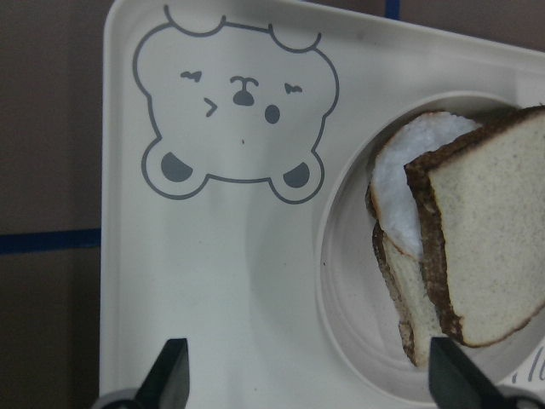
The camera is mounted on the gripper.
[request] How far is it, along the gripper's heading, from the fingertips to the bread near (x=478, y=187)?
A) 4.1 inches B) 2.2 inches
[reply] B)
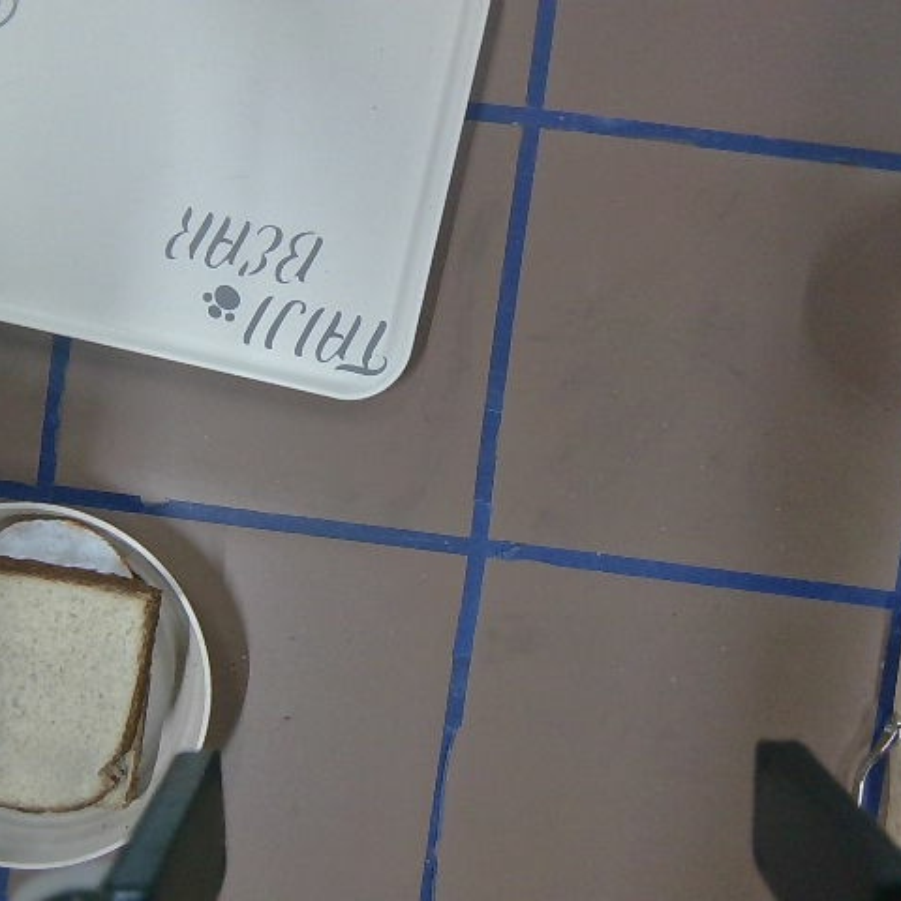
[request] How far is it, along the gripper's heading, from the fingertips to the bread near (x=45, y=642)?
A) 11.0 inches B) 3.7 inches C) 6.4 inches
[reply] A)
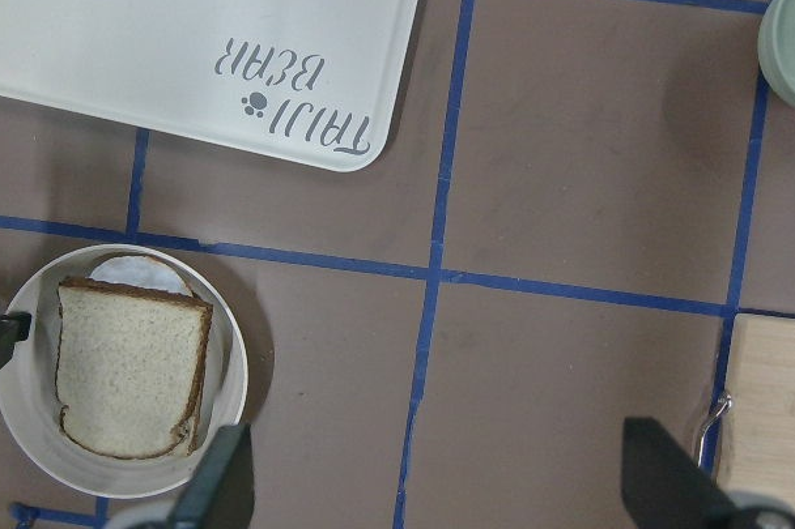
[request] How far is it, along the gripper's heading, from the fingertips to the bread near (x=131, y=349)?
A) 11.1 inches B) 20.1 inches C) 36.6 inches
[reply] A)
